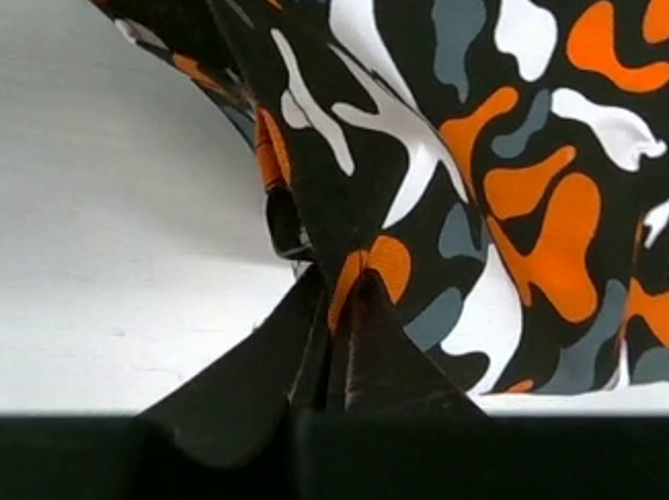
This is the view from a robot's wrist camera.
Operator: What is the depth value of pixel [50, 171]?
Robot: 19.5 cm
Operator: Which sits closer to the camera, pixel [491, 330] or pixel [407, 123], in this frame?
Robot: pixel [407, 123]
Operator: Is it the case that pixel [538, 359] is closer to the camera than pixel [224, 261]? Reply YES or NO.
Robot: NO
Operator: Let me know the depth of pixel [300, 17].
Robot: 17.4 cm
Operator: Say whether pixel [152, 224] is located less than 9 cm from the camera that shot this. Reply YES or NO.
Robot: NO
Operator: how far between pixel [538, 359] and pixel [224, 261]
Robot: 12.1 cm
